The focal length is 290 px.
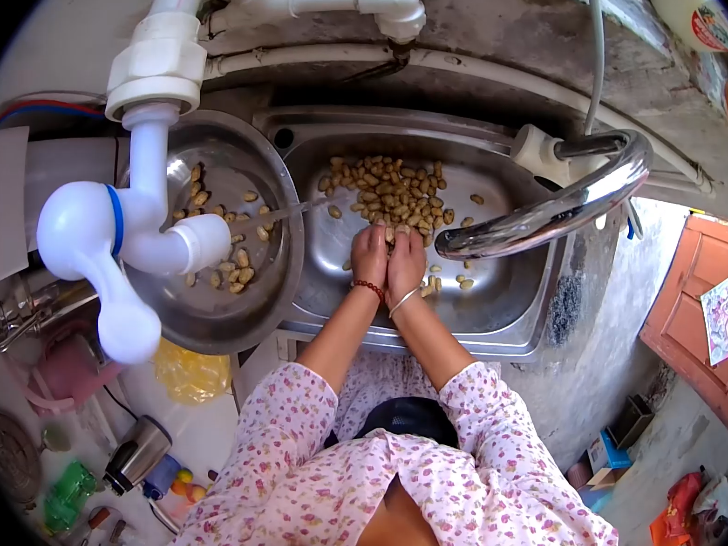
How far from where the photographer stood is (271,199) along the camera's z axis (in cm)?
39.4

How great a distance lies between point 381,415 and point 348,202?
1.386 feet

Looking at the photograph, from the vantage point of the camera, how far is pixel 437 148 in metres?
0.53

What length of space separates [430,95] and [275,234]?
1.069ft

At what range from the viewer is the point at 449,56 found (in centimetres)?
21.1

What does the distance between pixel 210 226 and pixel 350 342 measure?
0.977 ft

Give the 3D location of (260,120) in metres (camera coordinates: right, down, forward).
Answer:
(-0.161, -0.230, 0.374)

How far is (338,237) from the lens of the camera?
0.59 m

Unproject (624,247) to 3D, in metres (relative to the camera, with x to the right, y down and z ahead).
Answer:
(1.343, -0.139, 1.026)

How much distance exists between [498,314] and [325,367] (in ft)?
1.05

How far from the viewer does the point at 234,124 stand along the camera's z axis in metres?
0.29

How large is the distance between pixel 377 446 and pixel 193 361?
1.214 ft

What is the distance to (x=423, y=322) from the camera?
1.237ft

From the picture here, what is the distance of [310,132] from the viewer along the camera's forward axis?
0.39 meters

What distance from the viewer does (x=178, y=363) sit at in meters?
0.40

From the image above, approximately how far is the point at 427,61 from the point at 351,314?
330mm

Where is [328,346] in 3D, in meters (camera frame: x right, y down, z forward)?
(-0.048, 0.099, 0.379)

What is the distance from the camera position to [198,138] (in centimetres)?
40.3
